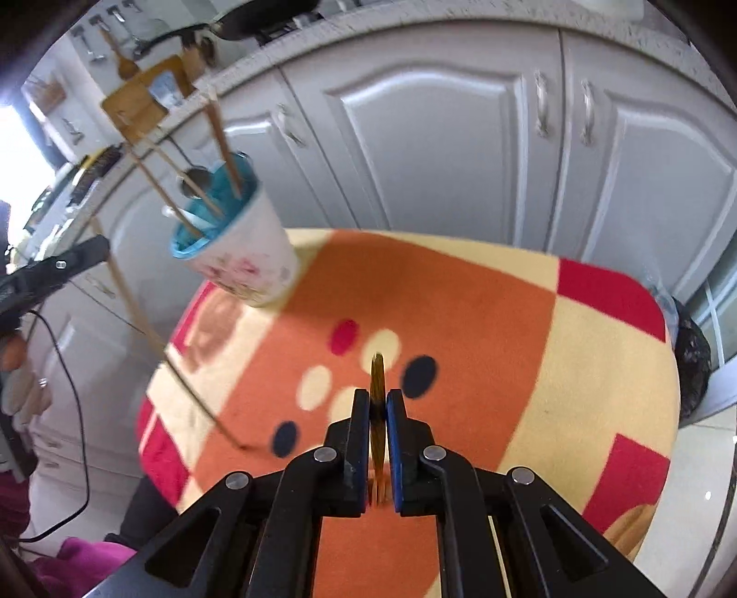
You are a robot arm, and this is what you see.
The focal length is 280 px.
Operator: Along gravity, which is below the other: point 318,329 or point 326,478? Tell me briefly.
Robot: Point 318,329 is lower.
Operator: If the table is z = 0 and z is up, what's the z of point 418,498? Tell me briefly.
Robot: Its height is 13.4 centimetres.
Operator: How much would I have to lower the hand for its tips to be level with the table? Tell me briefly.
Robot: The tips are 8.8 centimetres up.
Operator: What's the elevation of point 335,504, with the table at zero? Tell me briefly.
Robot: Its height is 14.0 centimetres.
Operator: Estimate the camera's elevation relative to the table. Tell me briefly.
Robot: It's 21.3 centimetres up.
